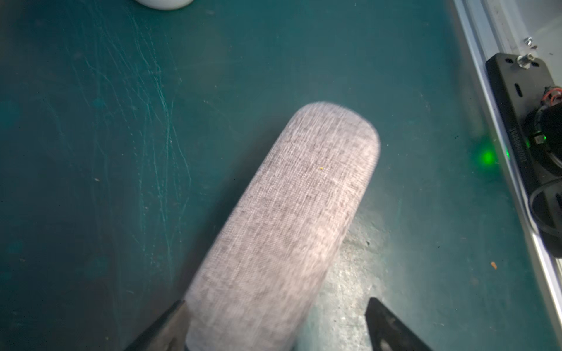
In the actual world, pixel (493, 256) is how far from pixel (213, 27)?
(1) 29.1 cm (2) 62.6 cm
(1) 29.1 cm

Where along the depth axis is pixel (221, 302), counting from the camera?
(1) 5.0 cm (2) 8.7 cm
(2) 8.7 cm

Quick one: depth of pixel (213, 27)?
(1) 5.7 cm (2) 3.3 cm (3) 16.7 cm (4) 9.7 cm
(3) 16.7 cm

